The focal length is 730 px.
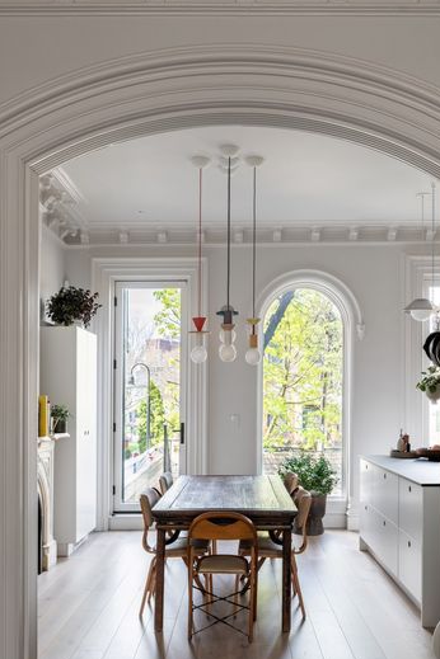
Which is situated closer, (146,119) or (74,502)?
(146,119)

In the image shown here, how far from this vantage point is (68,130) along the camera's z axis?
3228 millimetres

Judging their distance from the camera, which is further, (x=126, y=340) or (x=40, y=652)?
(x=126, y=340)

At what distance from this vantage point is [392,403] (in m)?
7.67

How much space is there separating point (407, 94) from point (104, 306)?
507 cm

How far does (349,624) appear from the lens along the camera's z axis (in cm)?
449

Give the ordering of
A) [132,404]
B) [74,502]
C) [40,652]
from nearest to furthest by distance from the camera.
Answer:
[40,652] → [74,502] → [132,404]

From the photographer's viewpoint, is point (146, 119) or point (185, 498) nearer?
point (146, 119)

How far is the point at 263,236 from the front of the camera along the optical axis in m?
7.74

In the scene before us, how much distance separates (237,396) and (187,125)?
15.0 ft

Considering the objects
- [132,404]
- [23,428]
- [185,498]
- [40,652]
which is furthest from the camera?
[132,404]

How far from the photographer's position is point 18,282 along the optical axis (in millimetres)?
3178

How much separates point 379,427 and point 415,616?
3.15 m

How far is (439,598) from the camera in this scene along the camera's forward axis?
443cm

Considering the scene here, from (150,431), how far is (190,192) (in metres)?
2.67

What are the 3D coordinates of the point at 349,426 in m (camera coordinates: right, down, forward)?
(1.36, 1.02, 7.71)

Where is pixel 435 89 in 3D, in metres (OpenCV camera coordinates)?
(0.94, -1.05, 3.17)

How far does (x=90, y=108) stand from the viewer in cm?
323

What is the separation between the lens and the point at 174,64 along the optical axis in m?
3.22

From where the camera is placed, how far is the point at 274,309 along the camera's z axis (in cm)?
799

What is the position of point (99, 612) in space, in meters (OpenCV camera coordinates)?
(-0.78, 1.83, 4.75)

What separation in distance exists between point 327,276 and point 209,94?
15.3 feet

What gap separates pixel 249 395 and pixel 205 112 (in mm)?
4703
